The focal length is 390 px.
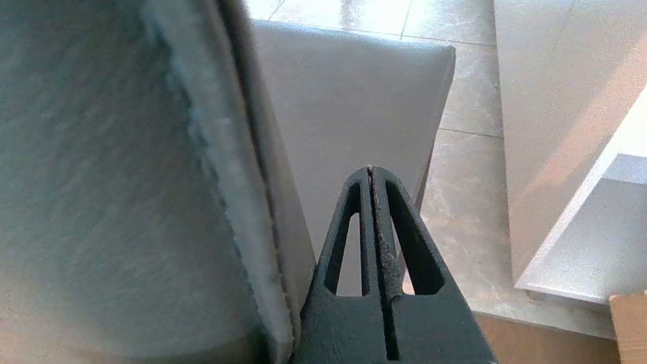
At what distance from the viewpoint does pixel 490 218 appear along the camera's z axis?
0.963m

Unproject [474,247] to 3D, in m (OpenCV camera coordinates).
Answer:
(0.359, 0.156, 0.905)

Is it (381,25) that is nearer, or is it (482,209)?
(482,209)

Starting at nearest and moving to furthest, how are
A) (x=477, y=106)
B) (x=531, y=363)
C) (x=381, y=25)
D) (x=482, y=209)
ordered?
(x=531, y=363)
(x=482, y=209)
(x=477, y=106)
(x=381, y=25)

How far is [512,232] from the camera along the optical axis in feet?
2.983

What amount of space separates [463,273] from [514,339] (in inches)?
6.65

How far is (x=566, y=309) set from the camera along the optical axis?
2.564 feet

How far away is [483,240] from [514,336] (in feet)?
0.779

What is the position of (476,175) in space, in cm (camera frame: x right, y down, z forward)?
(42.7, -1.7, 106.7)

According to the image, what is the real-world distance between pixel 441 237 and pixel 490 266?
0.417 ft

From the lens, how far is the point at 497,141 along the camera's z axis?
1.156m

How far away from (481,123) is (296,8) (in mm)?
1142

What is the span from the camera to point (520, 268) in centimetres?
81.1

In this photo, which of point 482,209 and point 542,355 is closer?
point 542,355

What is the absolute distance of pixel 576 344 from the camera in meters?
0.734

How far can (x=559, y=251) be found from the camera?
791 millimetres

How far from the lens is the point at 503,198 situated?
1.004 meters

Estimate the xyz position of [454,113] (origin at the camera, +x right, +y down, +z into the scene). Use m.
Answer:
(0.433, -0.225, 1.268)

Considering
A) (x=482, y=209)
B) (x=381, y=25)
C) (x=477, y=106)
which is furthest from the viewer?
(x=381, y=25)

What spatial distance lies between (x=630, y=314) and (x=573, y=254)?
149 millimetres

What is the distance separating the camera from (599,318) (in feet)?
2.491

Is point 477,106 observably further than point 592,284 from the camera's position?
Yes

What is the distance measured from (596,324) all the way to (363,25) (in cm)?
144.0
